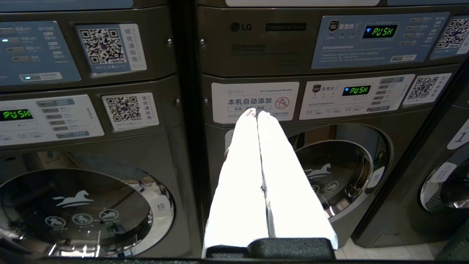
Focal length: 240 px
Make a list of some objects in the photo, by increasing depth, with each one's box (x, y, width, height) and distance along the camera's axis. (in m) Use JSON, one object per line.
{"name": "gray washing machine", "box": [0, 0, 176, 91], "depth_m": 0.395}
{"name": "gray dryer machine", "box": [197, 0, 272, 76], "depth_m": 0.440}
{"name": "gray washing machine", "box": [197, 0, 272, 246], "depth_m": 0.548}
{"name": "gray washing machine", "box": [0, 76, 202, 182], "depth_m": 0.610}
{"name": "gray dryer machine", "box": [202, 64, 258, 182], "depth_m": 0.665}
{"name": "gray washing machine", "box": [352, 68, 117, 179], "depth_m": 0.943}

